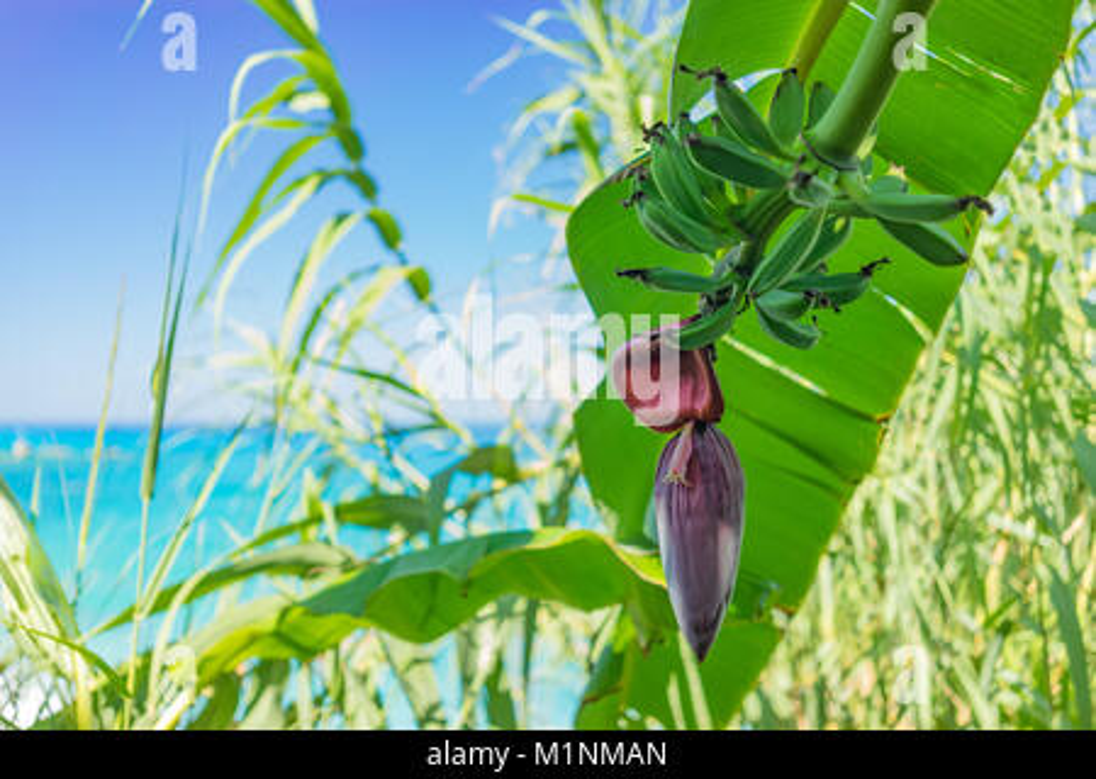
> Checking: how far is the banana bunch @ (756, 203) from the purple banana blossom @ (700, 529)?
The distance is about 11.6 inches.
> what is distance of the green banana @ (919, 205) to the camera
I'd estimate 39.6 inches.
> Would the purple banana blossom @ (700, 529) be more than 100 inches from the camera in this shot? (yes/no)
No
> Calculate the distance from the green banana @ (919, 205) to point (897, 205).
That's roughly 0.7 inches.
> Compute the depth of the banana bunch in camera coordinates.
Somewhere near 43.4 inches.
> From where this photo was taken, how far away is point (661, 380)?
Approximately 46.4 inches.
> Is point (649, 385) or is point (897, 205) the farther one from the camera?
Probably point (649, 385).
